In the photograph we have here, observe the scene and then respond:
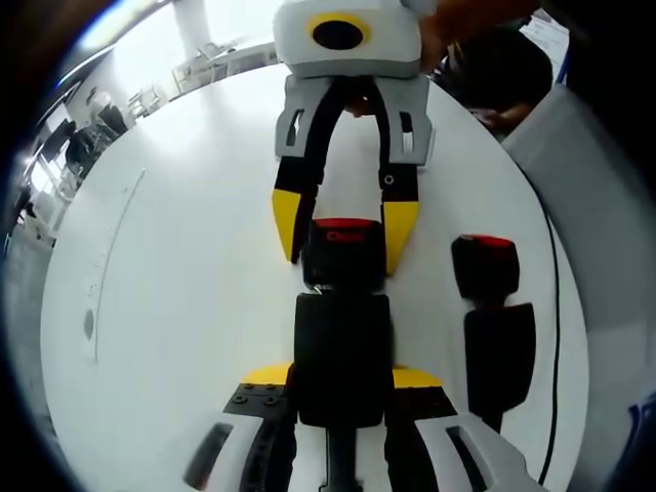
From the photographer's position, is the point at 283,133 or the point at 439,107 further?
the point at 439,107

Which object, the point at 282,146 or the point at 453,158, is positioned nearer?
the point at 282,146

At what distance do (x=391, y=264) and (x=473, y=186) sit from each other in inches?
5.72

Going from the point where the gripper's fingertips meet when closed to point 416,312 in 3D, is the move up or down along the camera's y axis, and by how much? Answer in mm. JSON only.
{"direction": "up", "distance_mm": 24}

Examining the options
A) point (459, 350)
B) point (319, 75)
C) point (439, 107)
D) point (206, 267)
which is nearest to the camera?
point (319, 75)

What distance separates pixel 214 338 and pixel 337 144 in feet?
0.709

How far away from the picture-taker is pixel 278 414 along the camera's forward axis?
0.061m

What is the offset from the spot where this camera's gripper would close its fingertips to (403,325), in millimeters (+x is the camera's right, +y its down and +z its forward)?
(39, -16, 19)

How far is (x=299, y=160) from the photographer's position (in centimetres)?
12.4

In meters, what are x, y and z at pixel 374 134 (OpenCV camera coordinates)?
(0.041, -0.146, 0.217)

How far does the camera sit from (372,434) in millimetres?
105

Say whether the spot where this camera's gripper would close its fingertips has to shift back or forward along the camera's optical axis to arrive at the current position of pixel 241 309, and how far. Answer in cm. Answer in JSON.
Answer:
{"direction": "forward", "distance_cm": 2.4}

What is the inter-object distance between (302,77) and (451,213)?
0.163 m

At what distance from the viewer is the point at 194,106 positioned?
1.034 ft

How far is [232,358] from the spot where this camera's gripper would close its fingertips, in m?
0.077

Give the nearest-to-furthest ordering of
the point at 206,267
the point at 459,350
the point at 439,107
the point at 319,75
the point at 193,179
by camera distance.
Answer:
the point at 319,75
the point at 459,350
the point at 206,267
the point at 193,179
the point at 439,107

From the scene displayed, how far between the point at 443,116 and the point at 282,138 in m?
0.275

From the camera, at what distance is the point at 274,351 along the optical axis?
0.128m

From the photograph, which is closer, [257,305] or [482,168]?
[257,305]

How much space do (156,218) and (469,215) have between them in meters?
0.326

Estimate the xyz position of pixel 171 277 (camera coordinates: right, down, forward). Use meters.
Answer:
(-0.146, 0.014, 0.149)

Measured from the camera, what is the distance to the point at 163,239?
165mm

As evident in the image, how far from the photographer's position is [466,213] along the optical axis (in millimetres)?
172

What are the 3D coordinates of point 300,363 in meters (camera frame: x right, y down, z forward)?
(-0.018, 0.049, 0.096)

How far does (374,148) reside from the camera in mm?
206

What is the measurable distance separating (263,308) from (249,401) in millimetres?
78

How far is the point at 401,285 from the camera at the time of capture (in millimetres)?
146
